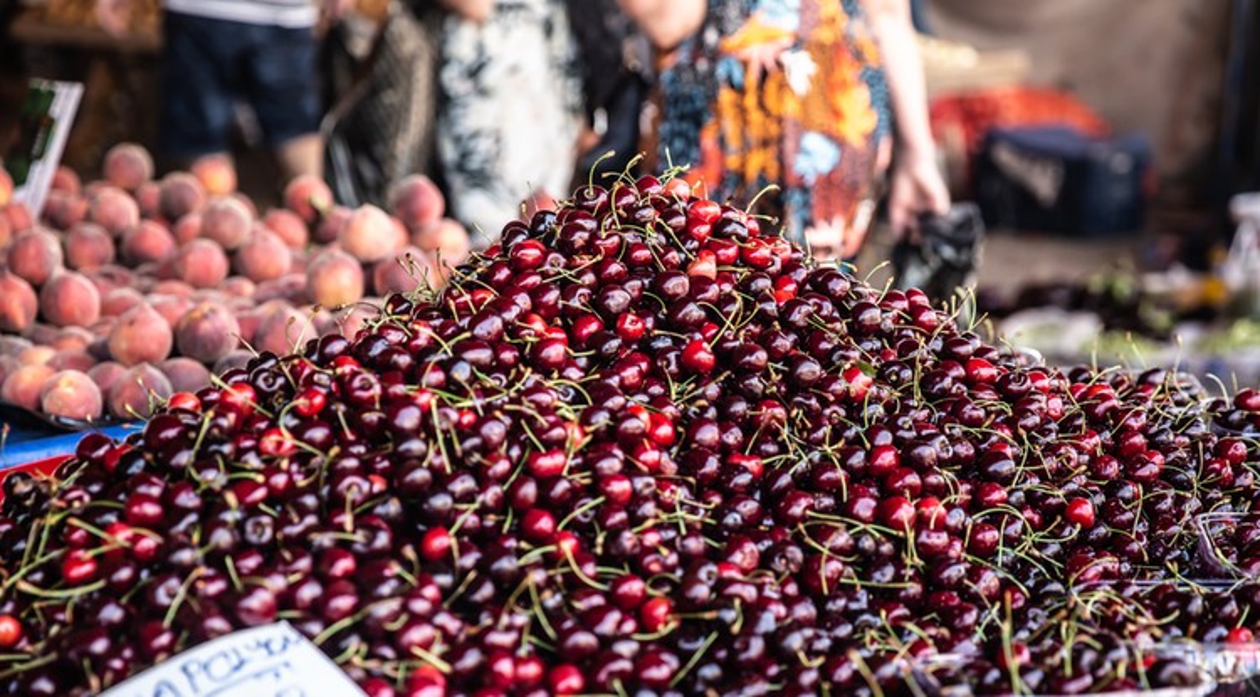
Input: What's the range from the camera to the white paper label at pixel (41, 140)? Use a full sentence.
Output: From the lens, the white paper label at pixel (41, 140) is about 3.00 metres away.
